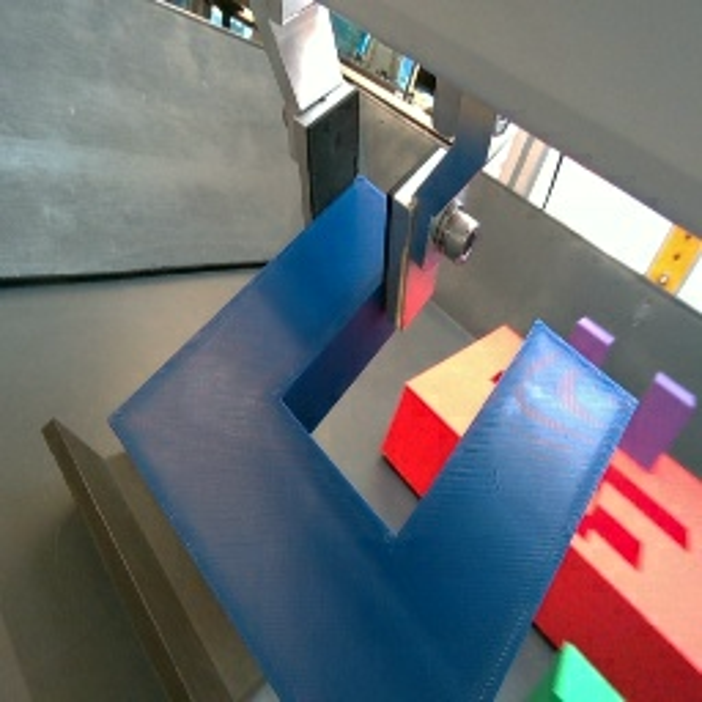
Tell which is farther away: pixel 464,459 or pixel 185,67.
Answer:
My answer is pixel 185,67.
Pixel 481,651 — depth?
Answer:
It's roughly 124mm from the lens.
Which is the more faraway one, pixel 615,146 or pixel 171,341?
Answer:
Pixel 171,341 is further away.
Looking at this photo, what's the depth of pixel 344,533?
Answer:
139mm, roughly.
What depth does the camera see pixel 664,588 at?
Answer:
Depth: 261mm.
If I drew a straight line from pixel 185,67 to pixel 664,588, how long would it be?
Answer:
approx 518mm
